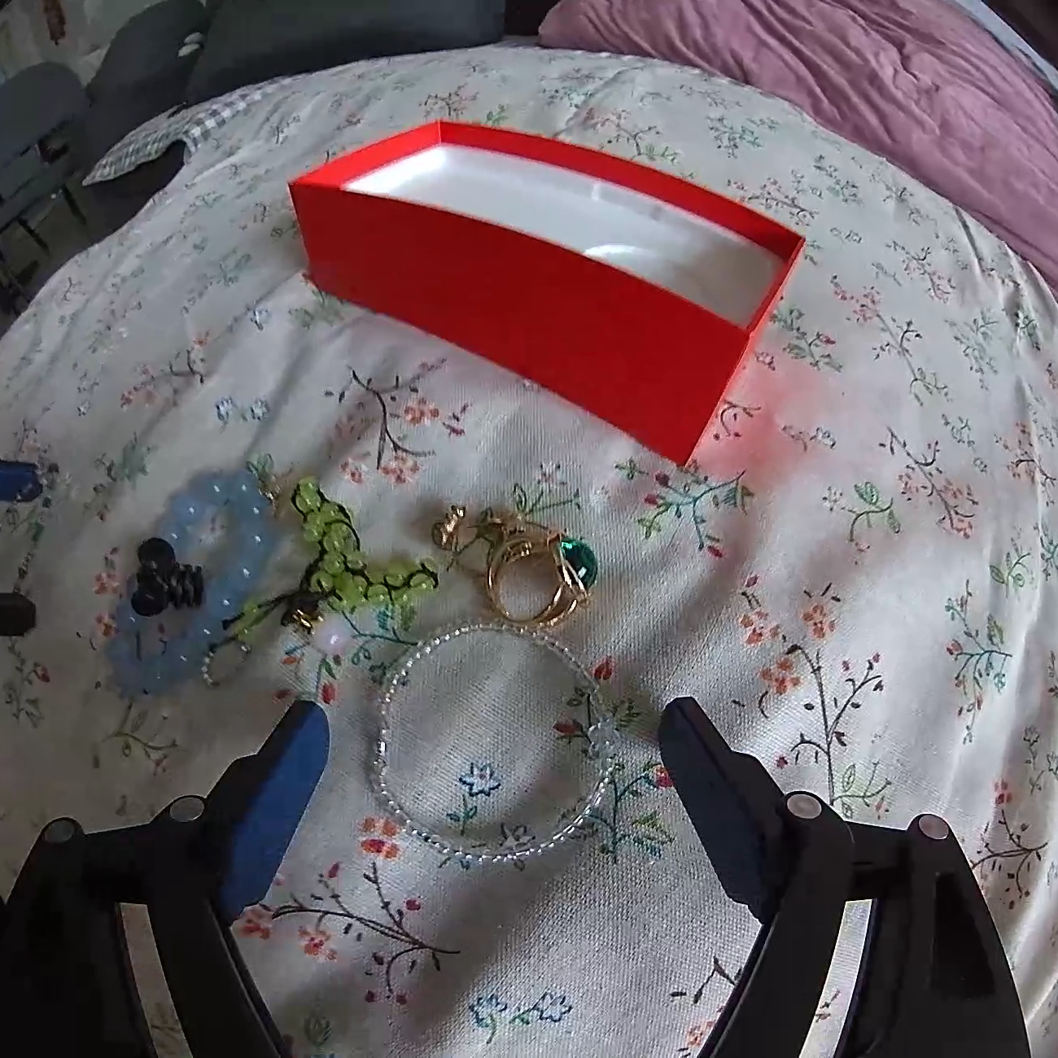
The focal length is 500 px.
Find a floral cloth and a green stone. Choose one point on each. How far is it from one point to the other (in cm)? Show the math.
Floral cloth: at (889, 574), depth ≈ 12.6 cm
Green stone: at (576, 553), depth ≈ 12.9 cm
Difference across the image ≈ 10.6 cm
Depth difference = 12.9 − 12.6 = 0.3 cm
Total distance = √(difference across the image² + depth difference²) = √(10.6² + 0.3²) = 10.6 cm
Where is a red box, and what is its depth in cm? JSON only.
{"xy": [513, 284], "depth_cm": 13.1}
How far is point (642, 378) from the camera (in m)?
0.131
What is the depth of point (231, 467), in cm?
15.6
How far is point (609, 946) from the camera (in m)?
0.092
